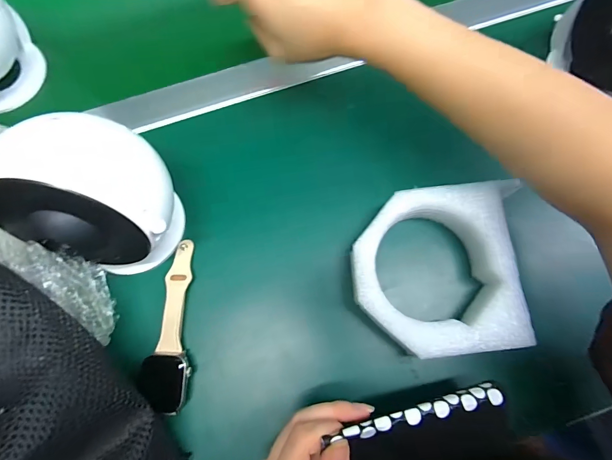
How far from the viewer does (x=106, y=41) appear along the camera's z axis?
31.14 inches

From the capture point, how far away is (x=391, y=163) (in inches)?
13.70

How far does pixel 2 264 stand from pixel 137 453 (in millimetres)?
152

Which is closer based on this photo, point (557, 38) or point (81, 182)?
point (81, 182)

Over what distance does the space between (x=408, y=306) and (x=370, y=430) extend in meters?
0.126

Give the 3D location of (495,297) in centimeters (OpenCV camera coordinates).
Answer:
(13.7, 4.8, 24.5)

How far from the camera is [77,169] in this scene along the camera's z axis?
0.634ft

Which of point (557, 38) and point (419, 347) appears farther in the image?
point (557, 38)

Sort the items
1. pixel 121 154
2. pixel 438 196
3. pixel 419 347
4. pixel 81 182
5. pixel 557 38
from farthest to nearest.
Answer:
pixel 557 38 > pixel 438 196 > pixel 419 347 > pixel 121 154 > pixel 81 182

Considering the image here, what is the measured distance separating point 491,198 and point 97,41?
900 millimetres

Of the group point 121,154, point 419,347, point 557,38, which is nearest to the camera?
point 121,154

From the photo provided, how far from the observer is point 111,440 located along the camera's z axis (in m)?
0.219

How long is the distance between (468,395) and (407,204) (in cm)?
13.4

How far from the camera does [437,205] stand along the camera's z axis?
0.263 meters

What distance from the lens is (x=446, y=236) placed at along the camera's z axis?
0.297 m

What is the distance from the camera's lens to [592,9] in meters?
0.271

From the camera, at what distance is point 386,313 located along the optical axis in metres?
0.244

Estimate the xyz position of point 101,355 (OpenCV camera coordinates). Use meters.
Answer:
(-0.141, 0.086, 0.238)

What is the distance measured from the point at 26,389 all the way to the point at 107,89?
0.835 metres

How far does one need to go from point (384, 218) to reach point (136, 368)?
0.213 m

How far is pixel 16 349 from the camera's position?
0.201m

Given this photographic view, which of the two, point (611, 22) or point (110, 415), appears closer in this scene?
point (110, 415)

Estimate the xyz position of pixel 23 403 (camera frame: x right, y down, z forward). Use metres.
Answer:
(-0.157, 0.097, 0.193)
